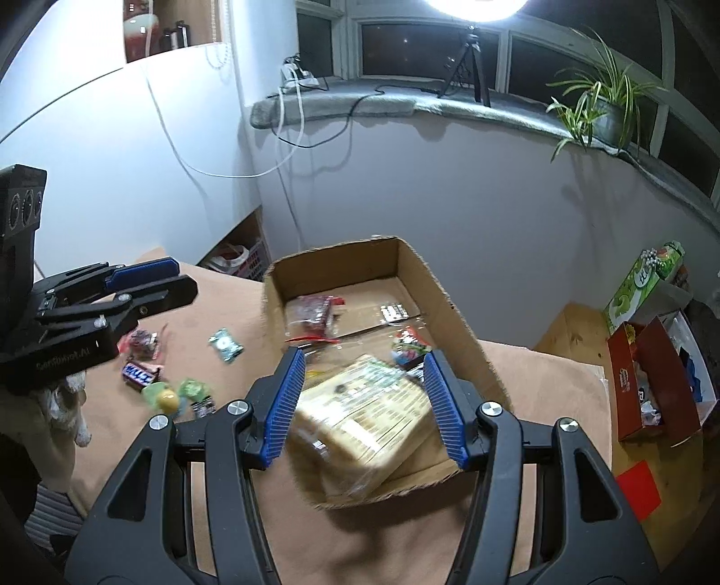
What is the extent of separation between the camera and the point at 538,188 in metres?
0.488

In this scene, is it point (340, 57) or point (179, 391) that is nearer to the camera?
point (179, 391)

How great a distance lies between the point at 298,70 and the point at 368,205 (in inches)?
19.43

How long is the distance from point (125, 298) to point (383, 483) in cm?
23.1

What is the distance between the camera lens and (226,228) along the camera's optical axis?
2.280 feet

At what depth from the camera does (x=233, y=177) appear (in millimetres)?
660

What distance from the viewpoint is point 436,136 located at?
506mm

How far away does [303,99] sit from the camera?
53.4 cm

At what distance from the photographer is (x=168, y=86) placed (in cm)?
35.8

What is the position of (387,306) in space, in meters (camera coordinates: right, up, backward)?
(0.031, -0.026, -0.331)

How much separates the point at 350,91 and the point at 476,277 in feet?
1.902

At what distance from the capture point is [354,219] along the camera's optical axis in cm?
72.9

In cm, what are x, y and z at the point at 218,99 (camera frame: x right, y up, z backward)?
(-35.4, 45.7, -50.5)

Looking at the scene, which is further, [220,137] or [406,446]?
[220,137]

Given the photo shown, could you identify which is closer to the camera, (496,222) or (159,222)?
(159,222)

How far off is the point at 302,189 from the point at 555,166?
634 millimetres

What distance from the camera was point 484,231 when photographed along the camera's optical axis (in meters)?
0.612
